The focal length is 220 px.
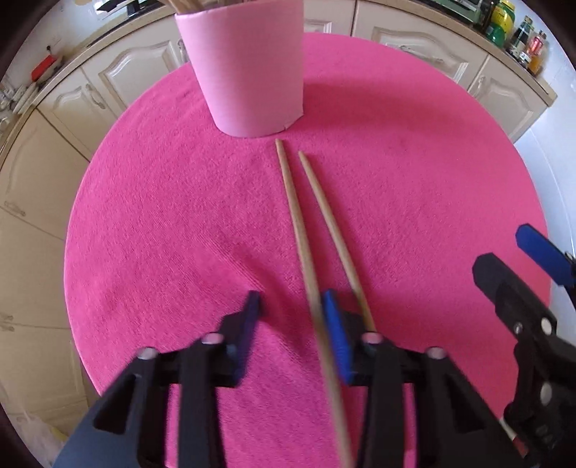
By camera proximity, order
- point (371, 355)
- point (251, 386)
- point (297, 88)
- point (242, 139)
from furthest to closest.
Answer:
1. point (242, 139)
2. point (297, 88)
3. point (251, 386)
4. point (371, 355)

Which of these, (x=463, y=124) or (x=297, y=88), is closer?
(x=297, y=88)

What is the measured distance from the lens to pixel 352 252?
12.8cm

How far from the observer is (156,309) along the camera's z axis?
0.392ft

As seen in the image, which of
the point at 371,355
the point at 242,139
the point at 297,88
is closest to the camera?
the point at 371,355

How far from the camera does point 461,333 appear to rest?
110 millimetres

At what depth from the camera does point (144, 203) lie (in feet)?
0.47

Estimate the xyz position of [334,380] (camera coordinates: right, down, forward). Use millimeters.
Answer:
(25, 78, 105)

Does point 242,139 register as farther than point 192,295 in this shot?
Yes

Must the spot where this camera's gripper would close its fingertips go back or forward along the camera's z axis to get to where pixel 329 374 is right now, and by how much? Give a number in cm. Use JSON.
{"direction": "back", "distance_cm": 2.4}

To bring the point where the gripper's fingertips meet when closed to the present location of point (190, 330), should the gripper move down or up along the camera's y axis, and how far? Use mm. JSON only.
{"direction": "down", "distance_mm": 19}

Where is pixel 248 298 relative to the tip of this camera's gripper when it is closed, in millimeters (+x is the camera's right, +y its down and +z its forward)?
(-20, -6, -22)

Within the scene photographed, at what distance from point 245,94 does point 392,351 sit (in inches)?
6.11

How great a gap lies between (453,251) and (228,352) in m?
0.15

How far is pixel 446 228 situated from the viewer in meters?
0.13

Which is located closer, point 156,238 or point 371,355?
point 371,355

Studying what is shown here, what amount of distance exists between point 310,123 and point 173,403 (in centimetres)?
22.8

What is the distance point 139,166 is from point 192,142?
0.05 meters

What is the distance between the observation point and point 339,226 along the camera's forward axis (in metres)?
0.13

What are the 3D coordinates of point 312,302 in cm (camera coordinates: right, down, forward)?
(1.3, 3.3, 11.8)

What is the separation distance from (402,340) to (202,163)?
181mm

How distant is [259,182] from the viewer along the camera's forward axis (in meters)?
0.14

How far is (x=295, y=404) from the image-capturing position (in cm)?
10.3

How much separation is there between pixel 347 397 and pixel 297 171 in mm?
147

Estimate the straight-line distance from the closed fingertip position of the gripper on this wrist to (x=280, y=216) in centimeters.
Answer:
5.0

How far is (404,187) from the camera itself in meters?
0.14

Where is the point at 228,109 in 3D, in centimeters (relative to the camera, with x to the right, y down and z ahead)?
(-4.2, -9.0, 12.9)
